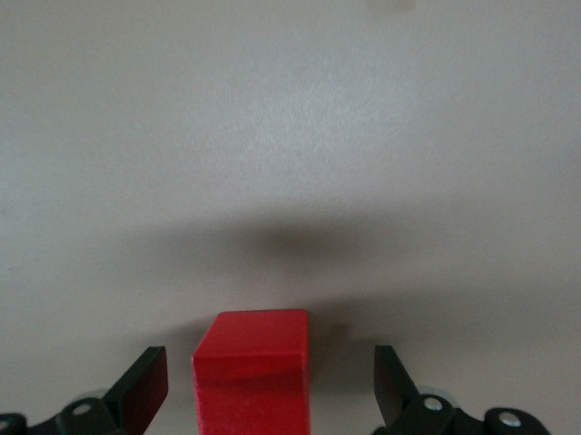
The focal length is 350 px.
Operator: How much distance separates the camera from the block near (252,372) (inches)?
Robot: The block near (252,372) sits about 5.7 in away.
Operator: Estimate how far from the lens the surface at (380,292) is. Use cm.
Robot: Approximately 19.1 cm.
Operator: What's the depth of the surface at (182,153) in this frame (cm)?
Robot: 18.5 cm or so.
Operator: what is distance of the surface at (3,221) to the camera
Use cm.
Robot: Roughly 19.2 cm from the viewpoint.
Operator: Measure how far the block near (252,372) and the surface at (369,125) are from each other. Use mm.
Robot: About 130 mm apart.
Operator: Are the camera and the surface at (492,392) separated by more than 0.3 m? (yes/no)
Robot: No.
